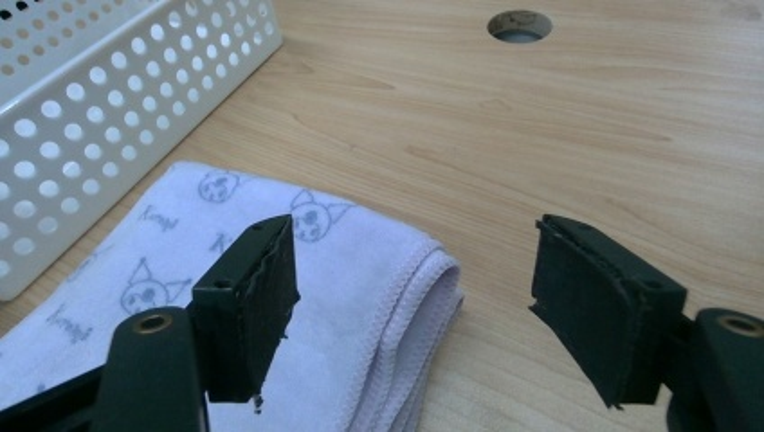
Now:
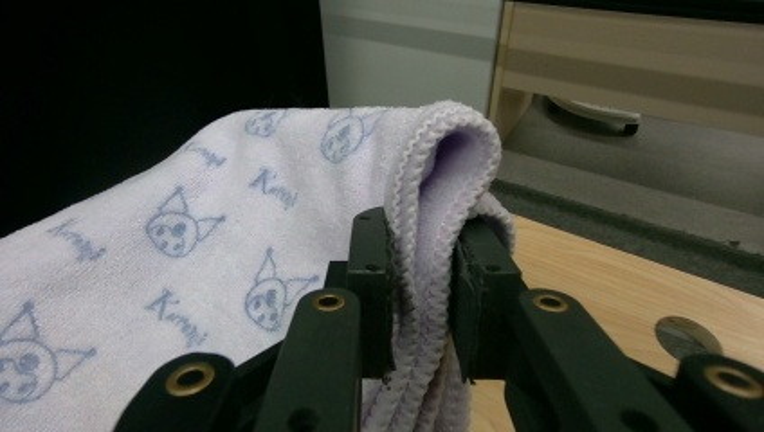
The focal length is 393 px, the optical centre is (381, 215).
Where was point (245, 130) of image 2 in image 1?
moved
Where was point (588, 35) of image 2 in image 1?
out of view
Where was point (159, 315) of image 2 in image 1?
out of view
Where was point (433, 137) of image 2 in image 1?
moved
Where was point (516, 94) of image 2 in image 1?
out of view
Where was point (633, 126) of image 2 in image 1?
out of view
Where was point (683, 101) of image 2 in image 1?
out of view
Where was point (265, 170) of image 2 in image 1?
moved
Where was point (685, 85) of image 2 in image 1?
out of view
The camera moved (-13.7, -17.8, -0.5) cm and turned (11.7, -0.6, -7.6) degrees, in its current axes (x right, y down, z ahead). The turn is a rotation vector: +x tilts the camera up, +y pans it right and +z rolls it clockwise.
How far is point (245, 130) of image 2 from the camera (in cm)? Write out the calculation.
Same point in image 1: it moved, so can't triangulate
Estimated depth ~ 16.6 cm
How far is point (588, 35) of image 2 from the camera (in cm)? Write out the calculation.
Same point in image 1: out of view, so can't triangulate
Estimated depth ~ 111.4 cm
